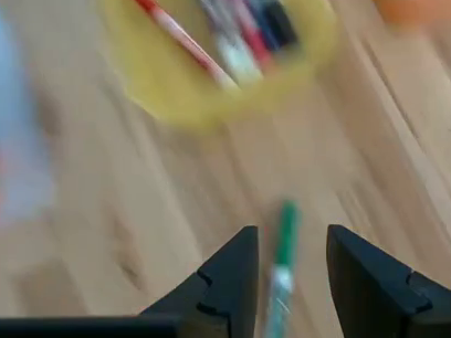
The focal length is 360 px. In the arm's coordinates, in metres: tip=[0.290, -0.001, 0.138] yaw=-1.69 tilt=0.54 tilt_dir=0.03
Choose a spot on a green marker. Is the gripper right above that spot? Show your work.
Green marker: pixel (283, 256)
Where the gripper would land: (293, 242)
Offset right in the picture ≈ -0.007 m
Offset up in the picture ≈ -0.010 m
Picture right, in the arm's axes = (cos(yaw), sin(yaw)) = (cos(-1.69), sin(-1.69)) = (-0.119, -0.993)
Picture up, in the arm's axes = (-sin(yaw), cos(yaw)) = (0.993, -0.119)
Move = offset right * picture right + offset up * picture up = -0.007 * (-0.119, -0.993) + (-0.010) * (0.993, -0.119) = (-0.009, 0.008) m
Target = tip + move = (0.290, -0.001) + (-0.009, 0.008) = (0.281, 0.007) m
Length of the move = sqrt((-0.009)^2 + 0.008^2) = 0.012 m
Lined up (within 0.02 m)? 0.012 < 0.02, so yes
